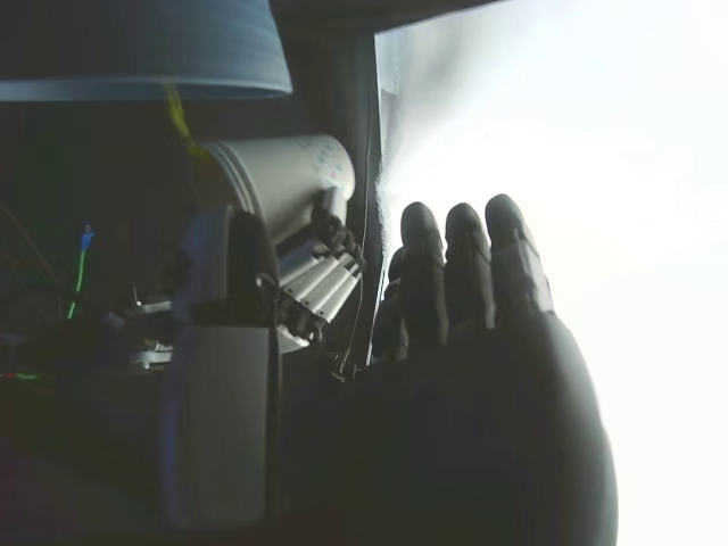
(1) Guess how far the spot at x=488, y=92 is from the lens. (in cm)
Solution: about 35.0 cm
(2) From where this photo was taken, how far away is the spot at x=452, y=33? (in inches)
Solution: about 13.7 in
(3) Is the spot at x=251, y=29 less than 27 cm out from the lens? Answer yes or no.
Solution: yes
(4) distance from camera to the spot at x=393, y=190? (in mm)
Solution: about 472 mm
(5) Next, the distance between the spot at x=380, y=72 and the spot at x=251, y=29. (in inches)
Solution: about 13.3 in
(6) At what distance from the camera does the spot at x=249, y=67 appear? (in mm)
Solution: about 113 mm
